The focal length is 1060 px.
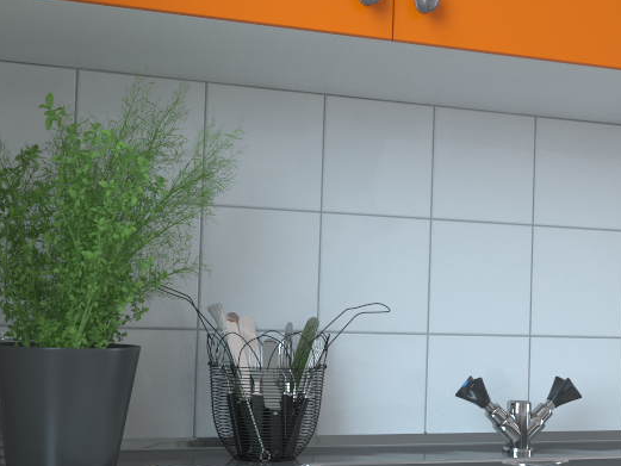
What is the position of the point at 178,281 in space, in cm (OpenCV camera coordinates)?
(-19, 7, 158)

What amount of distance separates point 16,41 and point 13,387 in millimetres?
538

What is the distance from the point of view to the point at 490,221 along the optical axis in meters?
1.74

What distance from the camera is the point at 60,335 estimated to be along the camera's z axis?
1.12m

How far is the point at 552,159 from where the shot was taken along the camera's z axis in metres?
1.78

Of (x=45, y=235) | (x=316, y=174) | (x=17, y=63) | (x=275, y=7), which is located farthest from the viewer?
(x=316, y=174)

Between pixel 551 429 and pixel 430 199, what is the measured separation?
44 centimetres

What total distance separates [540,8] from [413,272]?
0.49 m

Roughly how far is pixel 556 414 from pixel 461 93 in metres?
0.57

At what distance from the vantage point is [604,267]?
5.89 feet

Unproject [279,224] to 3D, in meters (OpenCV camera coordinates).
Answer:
(-0.05, -0.01, 1.63)

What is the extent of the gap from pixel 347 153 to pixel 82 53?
44cm

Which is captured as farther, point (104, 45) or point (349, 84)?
point (349, 84)

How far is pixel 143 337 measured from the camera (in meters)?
1.56

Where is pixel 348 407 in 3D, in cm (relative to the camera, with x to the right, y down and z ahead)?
(6, 27, 165)

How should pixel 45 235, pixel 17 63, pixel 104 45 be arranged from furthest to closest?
pixel 17 63 → pixel 104 45 → pixel 45 235

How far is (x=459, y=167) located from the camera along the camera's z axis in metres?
1.72

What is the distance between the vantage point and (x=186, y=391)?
62.0 inches

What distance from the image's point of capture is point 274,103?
164 cm

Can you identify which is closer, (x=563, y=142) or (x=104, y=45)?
(x=104, y=45)

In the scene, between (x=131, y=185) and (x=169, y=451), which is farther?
(x=169, y=451)

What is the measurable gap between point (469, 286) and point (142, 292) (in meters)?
0.58

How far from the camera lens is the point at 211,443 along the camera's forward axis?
157 centimetres
